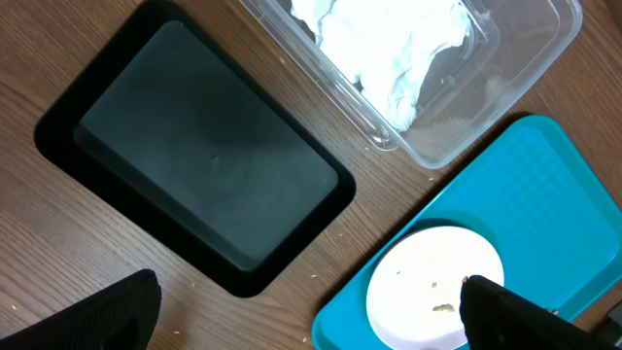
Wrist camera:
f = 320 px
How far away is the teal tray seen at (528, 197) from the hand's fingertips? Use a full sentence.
The straight-line distance between the gripper tips and the teal tray seen at (528, 197) is 16.9 in.
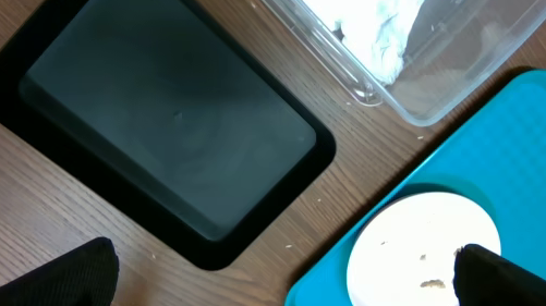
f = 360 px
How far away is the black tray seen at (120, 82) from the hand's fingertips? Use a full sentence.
The straight-line distance between the gripper tips and the black tray seen at (120, 82) is 11.6 in.
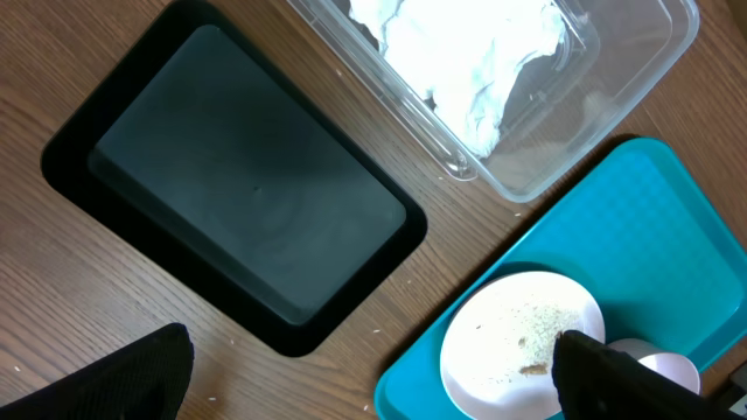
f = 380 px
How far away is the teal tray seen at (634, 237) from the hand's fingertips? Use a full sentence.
The straight-line distance between the gripper tips and the teal tray is 16.9 in.
